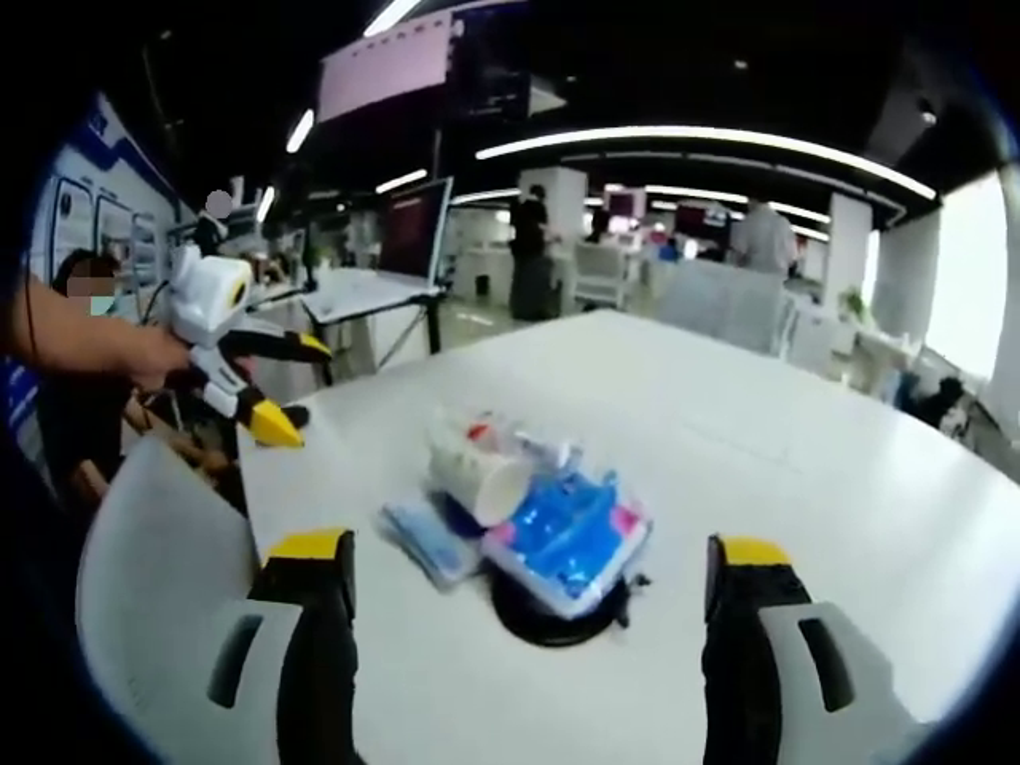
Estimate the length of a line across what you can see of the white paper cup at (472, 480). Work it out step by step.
Physical size: about 9.7 cm
Edge pixels: (431, 464), (523, 500)
Apparent size = sqrt((523 - 431)^2 + (500 - 464)^2) = 99 px
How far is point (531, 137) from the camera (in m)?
3.922
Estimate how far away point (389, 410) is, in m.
0.513
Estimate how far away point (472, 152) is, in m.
4.458
